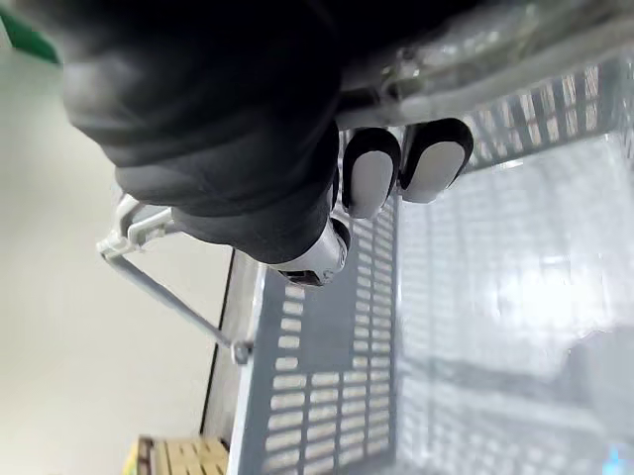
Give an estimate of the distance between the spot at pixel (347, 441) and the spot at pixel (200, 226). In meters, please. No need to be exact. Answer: approx 0.27 m
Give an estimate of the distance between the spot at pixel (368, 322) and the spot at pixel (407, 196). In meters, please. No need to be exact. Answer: approx 0.20 m
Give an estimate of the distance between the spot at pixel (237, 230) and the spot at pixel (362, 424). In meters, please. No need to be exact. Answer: approx 0.28 m
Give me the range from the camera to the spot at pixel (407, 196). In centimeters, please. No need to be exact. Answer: Somewhere near 12 cm.
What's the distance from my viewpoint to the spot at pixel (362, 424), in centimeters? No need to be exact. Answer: I'd say 28 cm.
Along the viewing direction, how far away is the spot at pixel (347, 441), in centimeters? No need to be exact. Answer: About 27 cm.
